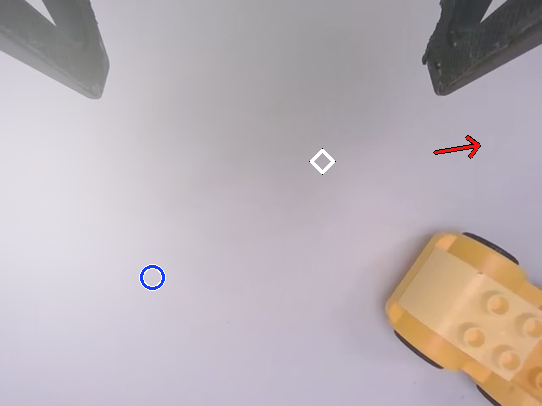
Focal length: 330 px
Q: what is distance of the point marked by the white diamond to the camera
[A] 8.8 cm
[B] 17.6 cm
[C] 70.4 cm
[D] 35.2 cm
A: B
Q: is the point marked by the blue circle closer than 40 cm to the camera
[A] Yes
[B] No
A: A
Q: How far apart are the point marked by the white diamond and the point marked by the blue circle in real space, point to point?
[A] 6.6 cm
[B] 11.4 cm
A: B
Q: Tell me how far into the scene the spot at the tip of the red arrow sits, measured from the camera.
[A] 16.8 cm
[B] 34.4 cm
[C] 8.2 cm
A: A
